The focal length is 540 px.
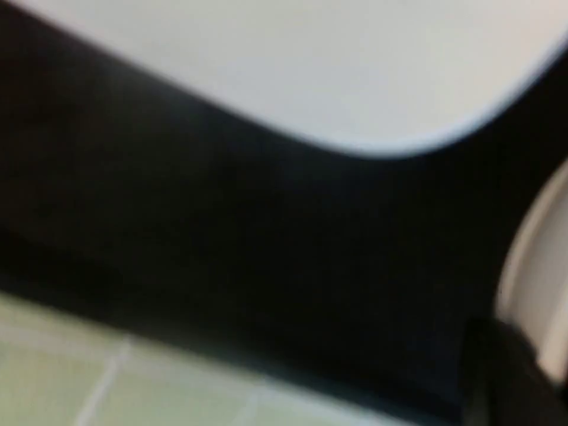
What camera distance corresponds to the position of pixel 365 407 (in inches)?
7.45

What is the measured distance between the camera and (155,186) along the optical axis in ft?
0.434

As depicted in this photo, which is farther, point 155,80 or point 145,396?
point 145,396

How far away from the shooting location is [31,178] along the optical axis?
12.6cm

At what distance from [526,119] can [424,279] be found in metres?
0.056

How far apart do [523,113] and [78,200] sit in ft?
0.380

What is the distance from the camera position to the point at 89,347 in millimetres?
155

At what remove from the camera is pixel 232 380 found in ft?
0.568

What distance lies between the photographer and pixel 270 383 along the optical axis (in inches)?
6.97

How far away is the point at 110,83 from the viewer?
0.119 m

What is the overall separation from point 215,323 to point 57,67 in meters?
0.080

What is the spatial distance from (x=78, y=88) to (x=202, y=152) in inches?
1.15

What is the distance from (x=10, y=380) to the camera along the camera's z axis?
0.509 ft

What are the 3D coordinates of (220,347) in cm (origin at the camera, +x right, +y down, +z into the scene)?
(-1.9, 4.0, 16.2)

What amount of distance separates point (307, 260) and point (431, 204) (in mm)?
39

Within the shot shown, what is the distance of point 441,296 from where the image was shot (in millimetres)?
170

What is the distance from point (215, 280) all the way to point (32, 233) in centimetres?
4.6

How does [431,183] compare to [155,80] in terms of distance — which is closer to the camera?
[155,80]

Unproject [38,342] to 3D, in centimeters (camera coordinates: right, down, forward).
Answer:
(-6.6, 3.5, 15.0)

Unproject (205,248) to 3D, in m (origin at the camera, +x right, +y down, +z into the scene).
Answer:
(-0.021, 0.009, 0.144)

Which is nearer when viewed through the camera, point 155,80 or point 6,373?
point 155,80
